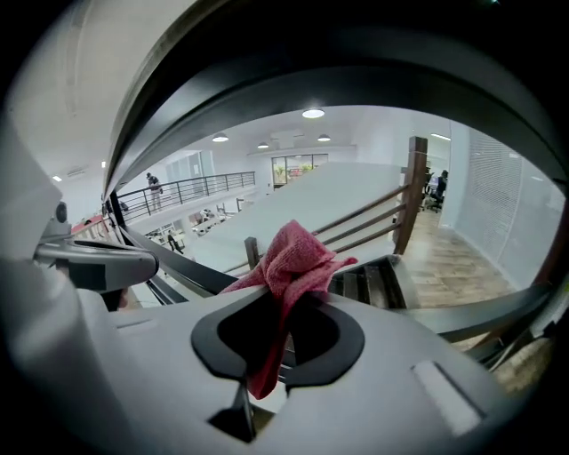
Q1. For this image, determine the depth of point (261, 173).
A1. 7.34 m.

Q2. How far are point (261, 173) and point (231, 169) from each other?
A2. 1.87 m.

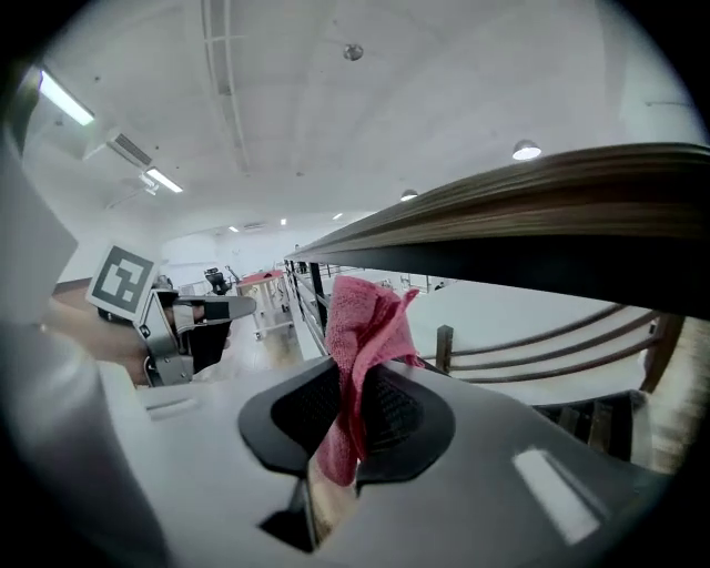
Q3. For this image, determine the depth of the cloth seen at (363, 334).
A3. 0.10 m.

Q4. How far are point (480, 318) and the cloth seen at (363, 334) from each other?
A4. 1.72 m.

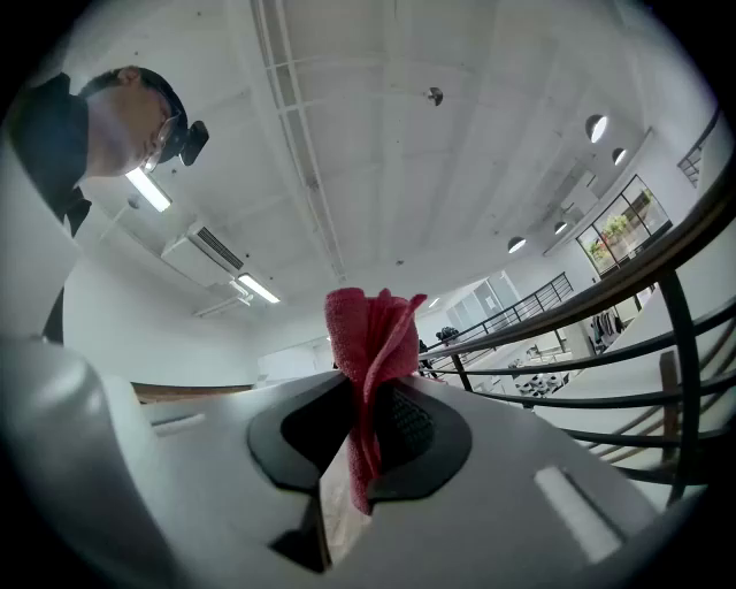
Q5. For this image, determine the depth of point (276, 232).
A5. 2.60 m.

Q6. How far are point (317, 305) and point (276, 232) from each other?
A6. 2.17 m.

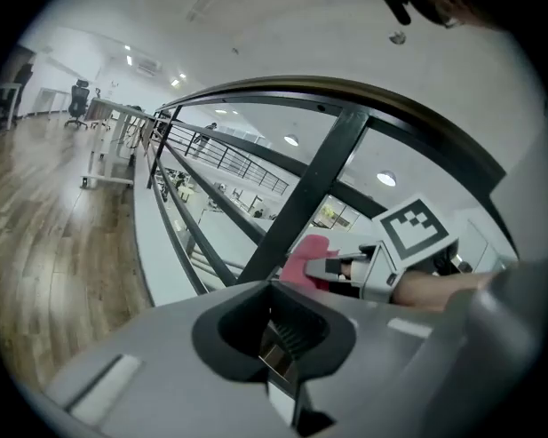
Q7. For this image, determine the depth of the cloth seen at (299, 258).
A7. 0.21 m.

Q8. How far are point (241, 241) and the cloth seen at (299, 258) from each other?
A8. 2.01 m.

